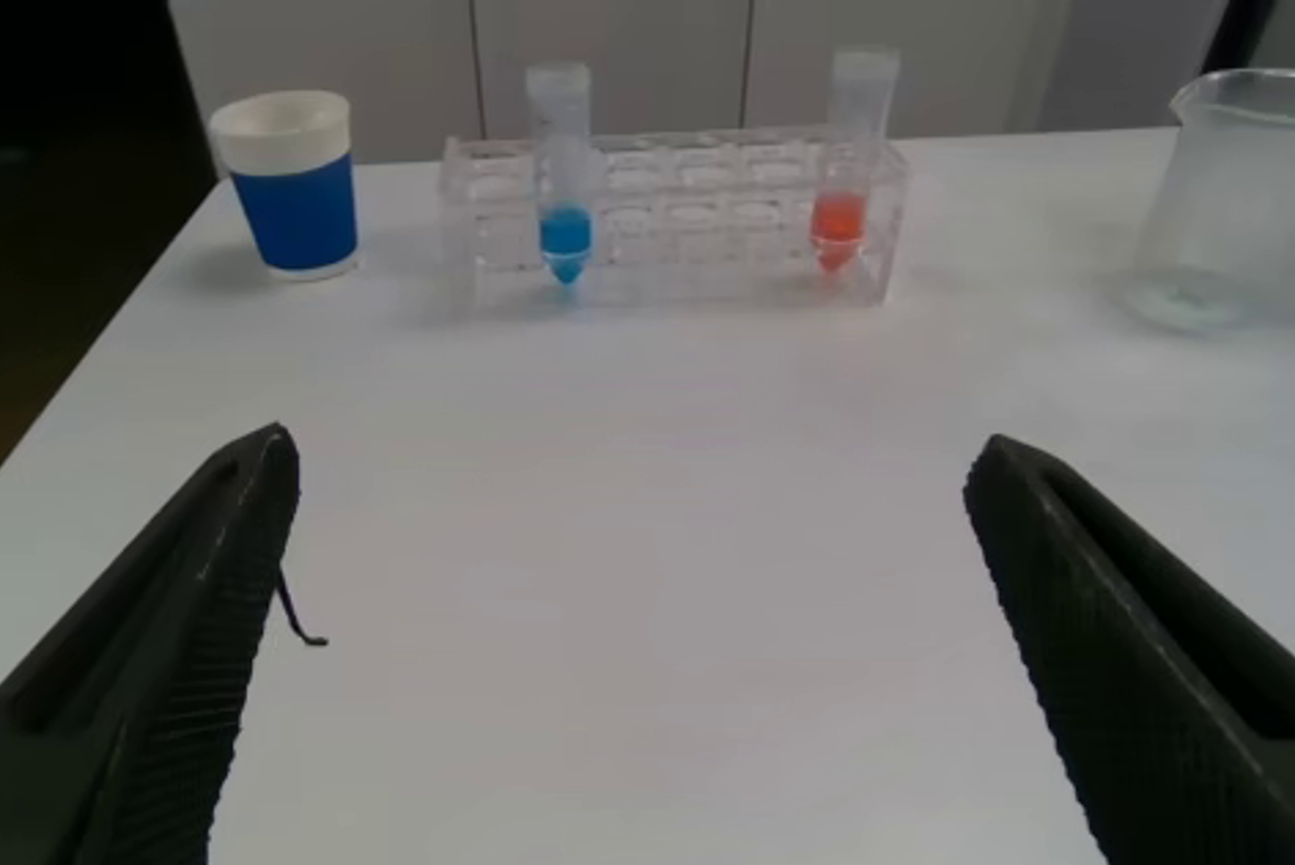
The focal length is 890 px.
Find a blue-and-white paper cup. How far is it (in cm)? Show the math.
Position in the image: (281, 133)
Edge pixels: (277, 94), (289, 278)
Size in pixels = √((289 − 277)² + (278 − 94)²) = 184 px
Real size ≈ 10.5 cm
Distance = focal length × real size / size in pixels = 890 × 10.5 / 184 = 50.8 cm
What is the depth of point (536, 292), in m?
0.506
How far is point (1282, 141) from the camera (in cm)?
39.3
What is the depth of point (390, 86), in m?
1.283
